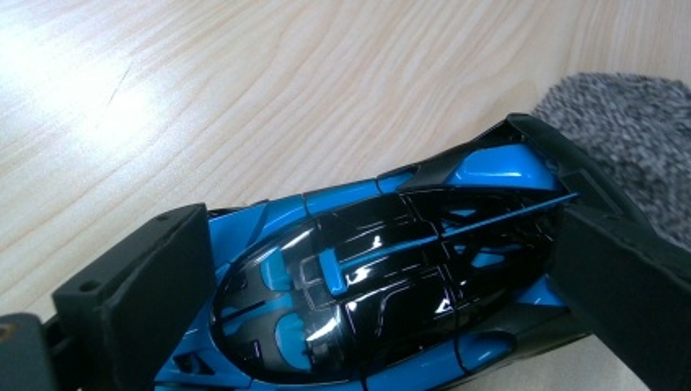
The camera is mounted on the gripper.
1. Is it the spot at pixel (59, 43) or the spot at pixel (584, 162) that's farther from the camera? Format: JSON
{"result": "spot at pixel (59, 43)"}
2. Compared with the spot at pixel (444, 171), is the spot at pixel (388, 77) farther from the camera? Format: JSON
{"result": true}
3. What's the depth to the spot at pixel (261, 57) in cm? Format: JSON
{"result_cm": 18.5}
4. What's the camera's distance to the spot at pixel (64, 62) in cm? Format: JSON
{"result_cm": 17.7}
5. Determine the distance from the spot at pixel (444, 171) to the spot at pixel (261, 57). Report lengths in cm. Format: JSON
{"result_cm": 12.2}
6. Could you tell me how far apart the spot at pixel (64, 62) and the spot at pixel (302, 106) really are in cm? Format: JSON
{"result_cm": 12.4}
